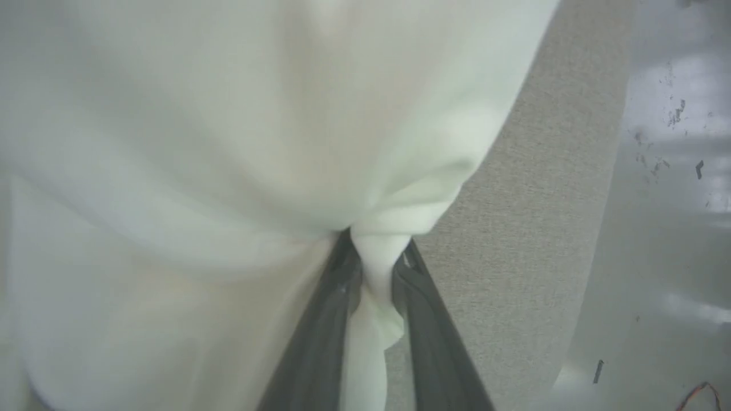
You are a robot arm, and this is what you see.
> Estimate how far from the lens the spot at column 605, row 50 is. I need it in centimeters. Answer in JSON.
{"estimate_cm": 17.2}
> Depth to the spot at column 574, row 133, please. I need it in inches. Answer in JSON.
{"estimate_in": 6.6}
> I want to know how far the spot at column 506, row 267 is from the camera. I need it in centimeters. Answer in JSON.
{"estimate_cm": 15.7}
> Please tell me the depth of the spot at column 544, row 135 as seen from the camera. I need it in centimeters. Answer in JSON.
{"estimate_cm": 16.0}
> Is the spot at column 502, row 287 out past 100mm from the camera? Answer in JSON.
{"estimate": true}
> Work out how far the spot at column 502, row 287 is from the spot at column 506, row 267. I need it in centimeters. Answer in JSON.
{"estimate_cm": 1.2}
